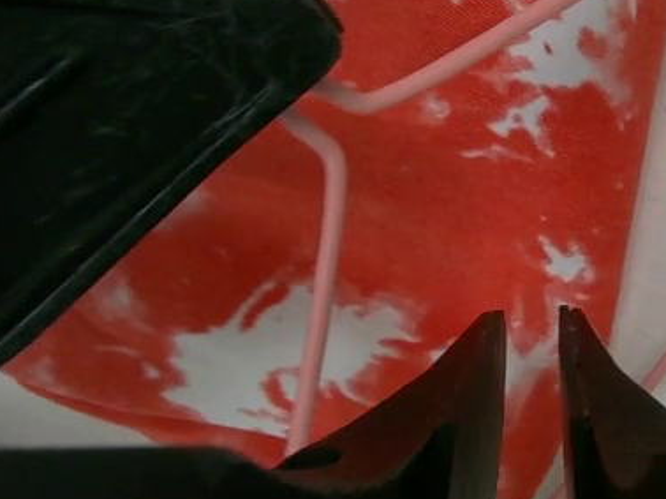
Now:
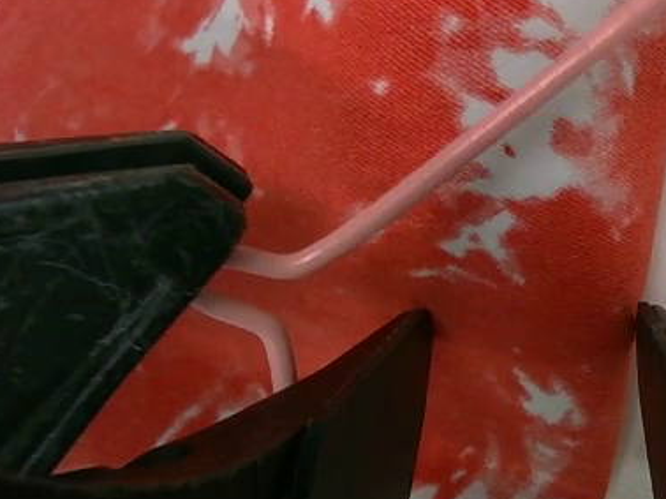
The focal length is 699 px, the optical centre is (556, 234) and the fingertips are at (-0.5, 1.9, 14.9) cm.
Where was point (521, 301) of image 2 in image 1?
[550, 171]
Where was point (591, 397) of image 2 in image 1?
[600, 257]
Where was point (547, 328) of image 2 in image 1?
[567, 196]
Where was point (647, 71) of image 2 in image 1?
[645, 4]
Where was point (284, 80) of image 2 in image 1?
[376, 0]
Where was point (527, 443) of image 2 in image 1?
[547, 300]
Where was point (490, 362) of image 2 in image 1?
[521, 228]
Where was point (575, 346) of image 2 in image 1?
[588, 212]
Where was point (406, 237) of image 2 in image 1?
[464, 119]
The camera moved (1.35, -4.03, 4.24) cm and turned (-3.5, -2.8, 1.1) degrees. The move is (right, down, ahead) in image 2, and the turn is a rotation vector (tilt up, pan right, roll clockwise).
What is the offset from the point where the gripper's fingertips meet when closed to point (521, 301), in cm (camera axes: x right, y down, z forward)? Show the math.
In image 1: (550, 171)
Lens distortion: small
Corrected for the turn = (550, 171) rotated by (3.5, 2.8, -1.1) degrees = (583, 127)
Disparity in y = 127 - 301 = -174 px
Pixels from centre = 127 - 234 = -107 px
Depth = (focal length * move down - pixels from centre * move ahead) / disparity = (699 * (-4.03) - (-107) * 4.24) / (-174) = (-2816.97 - (-453.68)) / (-174) = -2363.29 / (-174) = 13.6 cm
Right of the camera = (x - centre x) * depth / focal length = (521 - 556) * 13.6 / 699 = -0.7 cm
Down from the camera = (y - centre y) * depth / focal length = (301 - 234) * 13.6 / 699 = 1.3 cm
Offset = (right, down, depth) - fingertips = (-0.7, 1.3, 13.6) - (-0.5, 1.9, 14.9) = (-0.2, -0.6, -1.3) cm
If I closed now, would that point be between the fingertips? maybe
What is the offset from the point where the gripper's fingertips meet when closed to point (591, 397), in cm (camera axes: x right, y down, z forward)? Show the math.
In image 1: (600, 257)
Lens distortion: small
Corrected for the turn = (600, 257) rotated by (3.5, 2.8, -1.1) degrees = (634, 213)
Disparity in y = 213 - 397 = -184 px
Pixels from centre = 213 - 234 = -21 px
Depth = (focal length * move down - pixels from centre * move ahead) / disparity = (699 * (-4.03) - (-21) * 4.24) / (-184) = (-2816.97 - (-89.04)) / (-184) = -2727.93 / (-184) = 14.8 cm
Right of the camera = (x - centre x) * depth / focal length = (591 - 556) * 14.8 / 699 = 0.7 cm
Down from the camera = (y - centre y) * depth / focal length = (397 - 234) * 14.8 / 699 = 3.5 cm
Offset = (right, down, depth) - fingertips = (0.7, 3.5, 14.8) - (-0.5, 1.9, 14.9) = (1.2, 1.6, -0.1) cm
If I closed now, would that point be between the fingertips? yes
